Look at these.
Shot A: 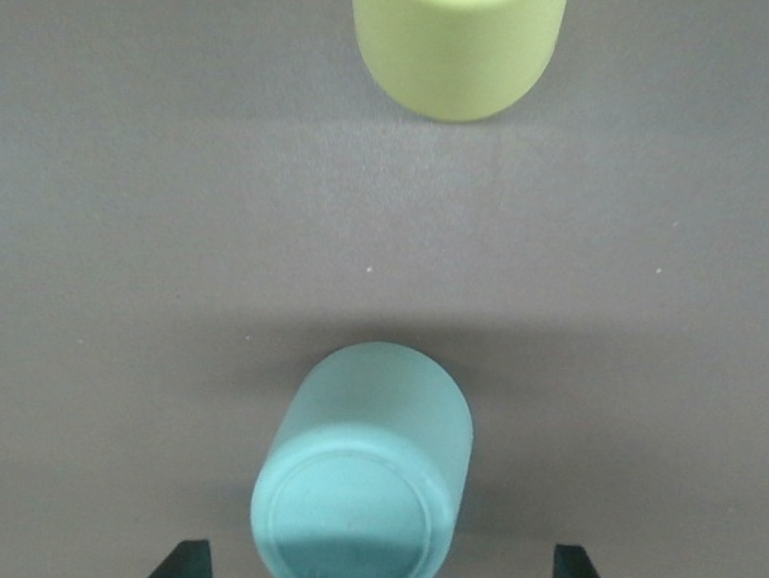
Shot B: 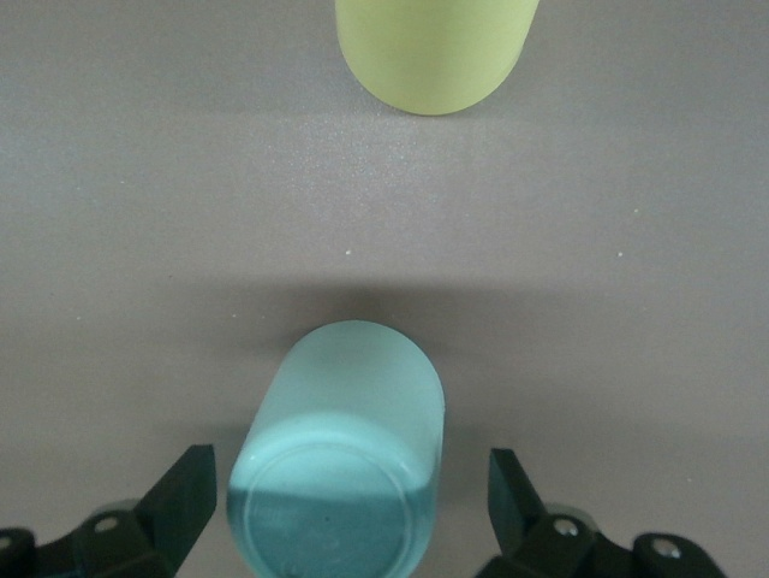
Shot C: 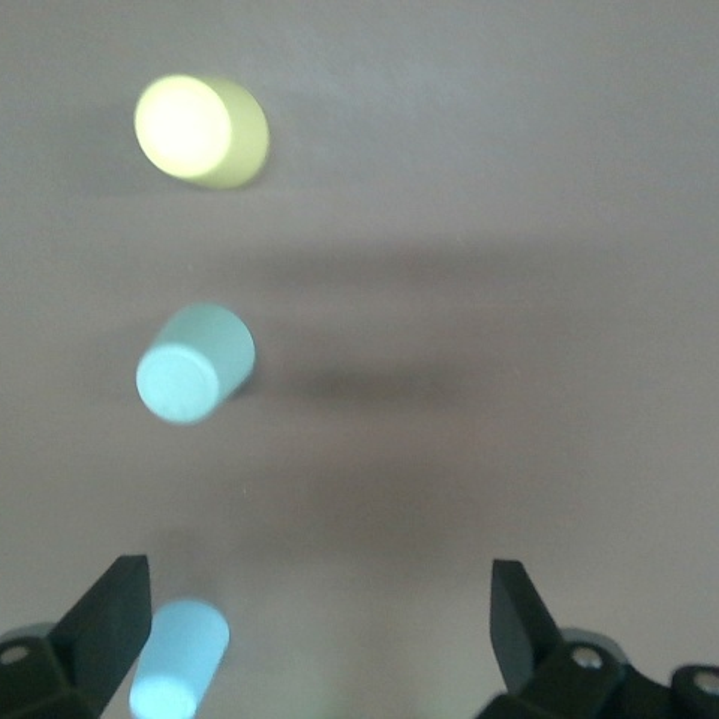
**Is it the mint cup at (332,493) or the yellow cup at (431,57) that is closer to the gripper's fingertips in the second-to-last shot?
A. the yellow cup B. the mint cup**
B

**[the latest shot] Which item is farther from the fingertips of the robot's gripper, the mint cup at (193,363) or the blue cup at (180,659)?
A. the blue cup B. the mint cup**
A

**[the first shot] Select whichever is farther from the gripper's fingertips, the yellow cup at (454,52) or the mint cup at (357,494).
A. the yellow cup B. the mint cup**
A

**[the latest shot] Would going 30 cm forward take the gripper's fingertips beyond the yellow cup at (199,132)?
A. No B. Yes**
B

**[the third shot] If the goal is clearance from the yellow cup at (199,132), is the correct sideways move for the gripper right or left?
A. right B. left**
A

